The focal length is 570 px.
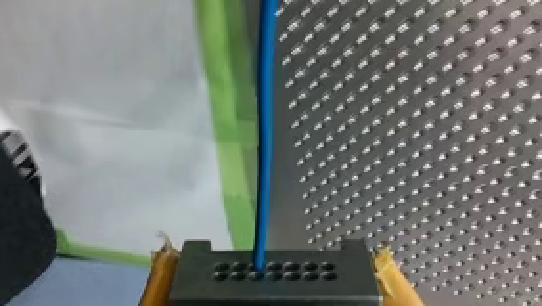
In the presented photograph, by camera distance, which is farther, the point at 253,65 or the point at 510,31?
the point at 253,65

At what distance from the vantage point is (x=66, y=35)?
1.744 feet

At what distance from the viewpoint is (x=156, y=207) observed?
24.77 inches

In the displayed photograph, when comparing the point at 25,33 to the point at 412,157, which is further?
the point at 25,33

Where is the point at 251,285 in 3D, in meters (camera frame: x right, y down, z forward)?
(-0.004, 0.026, 0.112)

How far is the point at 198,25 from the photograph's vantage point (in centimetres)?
46.4

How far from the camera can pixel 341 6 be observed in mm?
415

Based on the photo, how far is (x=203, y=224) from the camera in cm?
61.8

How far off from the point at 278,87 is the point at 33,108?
0.300 m

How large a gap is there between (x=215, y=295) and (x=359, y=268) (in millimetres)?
30

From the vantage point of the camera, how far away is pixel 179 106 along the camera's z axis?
527mm

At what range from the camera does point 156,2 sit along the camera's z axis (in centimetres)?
46.8

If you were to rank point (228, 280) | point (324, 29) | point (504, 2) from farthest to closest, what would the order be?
point (324, 29) → point (504, 2) → point (228, 280)

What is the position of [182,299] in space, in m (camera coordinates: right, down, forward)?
(-0.017, 0.028, 0.108)

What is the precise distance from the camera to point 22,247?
27.75 inches

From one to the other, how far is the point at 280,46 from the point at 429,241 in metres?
0.225

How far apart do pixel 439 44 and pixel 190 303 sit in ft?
1.130

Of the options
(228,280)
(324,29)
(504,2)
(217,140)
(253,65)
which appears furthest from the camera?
(217,140)

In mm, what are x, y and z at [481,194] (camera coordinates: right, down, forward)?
(172, 34, 473)

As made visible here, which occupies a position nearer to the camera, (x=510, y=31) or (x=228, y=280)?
(x=228, y=280)

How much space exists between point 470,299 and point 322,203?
0.171m

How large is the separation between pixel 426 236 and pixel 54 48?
1.267 feet

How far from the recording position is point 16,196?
2.257 ft
